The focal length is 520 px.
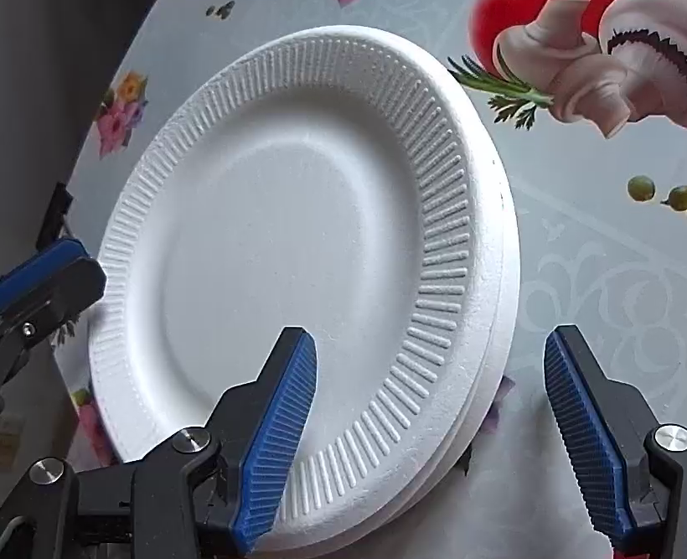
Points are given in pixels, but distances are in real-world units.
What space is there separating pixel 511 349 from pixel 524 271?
22mm

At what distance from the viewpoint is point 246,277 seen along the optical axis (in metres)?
0.178

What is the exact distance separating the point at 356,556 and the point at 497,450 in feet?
0.195

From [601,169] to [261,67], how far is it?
125 millimetres

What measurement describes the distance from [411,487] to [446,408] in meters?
0.025

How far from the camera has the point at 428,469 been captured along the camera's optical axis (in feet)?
0.395

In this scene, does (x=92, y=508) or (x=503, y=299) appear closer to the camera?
(x=92, y=508)

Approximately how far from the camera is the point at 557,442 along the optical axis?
0.122 meters

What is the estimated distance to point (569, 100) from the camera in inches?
5.36

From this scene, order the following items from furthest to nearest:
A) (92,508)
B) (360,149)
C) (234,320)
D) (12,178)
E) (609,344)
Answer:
(12,178), (234,320), (360,149), (609,344), (92,508)

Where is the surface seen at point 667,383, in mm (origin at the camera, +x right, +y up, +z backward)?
(79, -29, -109)

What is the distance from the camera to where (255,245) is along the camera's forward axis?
0.178 metres

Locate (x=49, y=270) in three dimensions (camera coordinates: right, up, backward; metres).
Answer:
(-0.128, 0.000, -0.198)

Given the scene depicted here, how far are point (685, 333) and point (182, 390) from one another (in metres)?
0.169

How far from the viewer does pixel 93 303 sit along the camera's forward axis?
0.191 meters

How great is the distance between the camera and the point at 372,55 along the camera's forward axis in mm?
148

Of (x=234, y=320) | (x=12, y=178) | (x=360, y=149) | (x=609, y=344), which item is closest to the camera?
(x=609, y=344)

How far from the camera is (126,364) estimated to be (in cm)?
20.0

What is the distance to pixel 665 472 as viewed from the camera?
6.6 cm

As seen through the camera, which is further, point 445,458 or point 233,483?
point 445,458

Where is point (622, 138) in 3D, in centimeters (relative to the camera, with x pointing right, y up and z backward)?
(7.8, 3.8, -12.5)

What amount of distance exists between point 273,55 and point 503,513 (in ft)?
0.551
